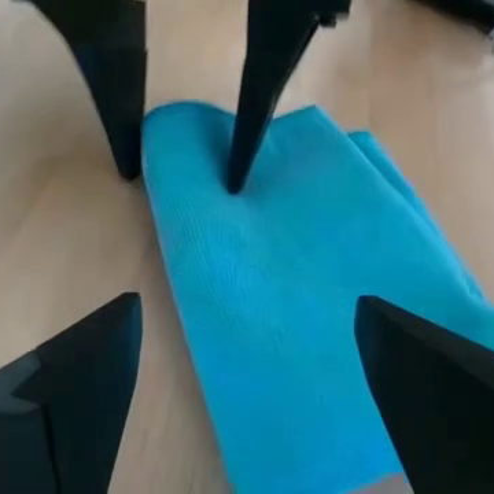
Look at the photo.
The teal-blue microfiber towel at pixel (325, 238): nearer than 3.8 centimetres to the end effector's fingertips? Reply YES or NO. NO
